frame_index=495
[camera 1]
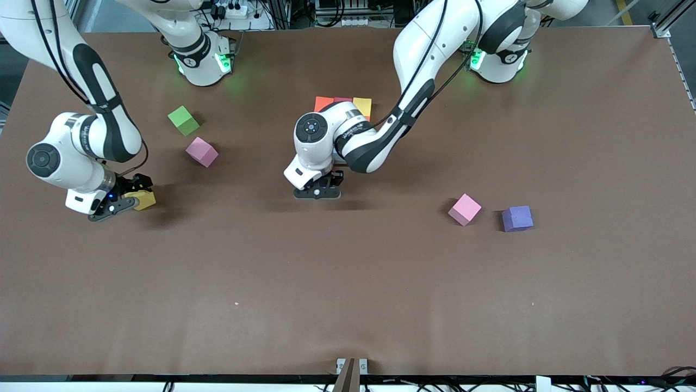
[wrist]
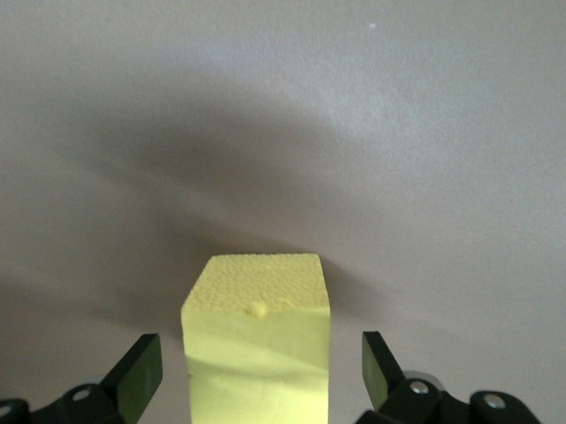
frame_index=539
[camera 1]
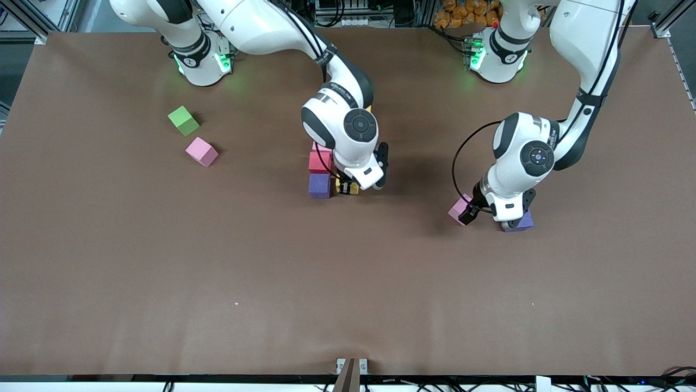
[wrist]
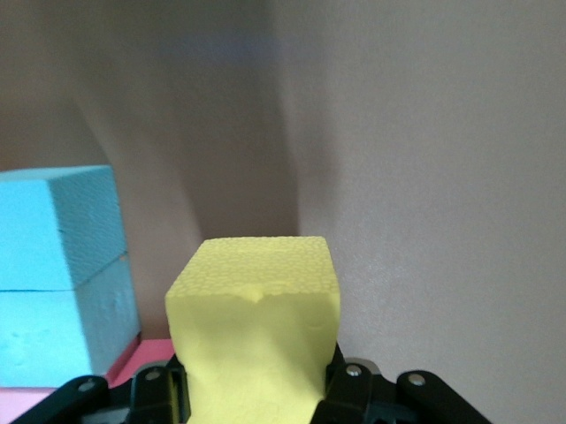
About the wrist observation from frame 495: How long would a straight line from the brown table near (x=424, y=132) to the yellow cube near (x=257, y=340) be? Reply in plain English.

It's about 12.5 centimeters.

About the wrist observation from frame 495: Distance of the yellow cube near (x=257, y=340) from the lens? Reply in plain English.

Approximately 12.8 centimeters.

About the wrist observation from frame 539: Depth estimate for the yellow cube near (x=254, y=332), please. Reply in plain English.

It's about 11.3 centimeters away.

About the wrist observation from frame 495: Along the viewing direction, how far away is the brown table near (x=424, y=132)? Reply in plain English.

It's about 16.8 centimeters away.

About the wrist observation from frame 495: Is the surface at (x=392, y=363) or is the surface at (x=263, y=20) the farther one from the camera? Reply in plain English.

That would be the surface at (x=263, y=20).

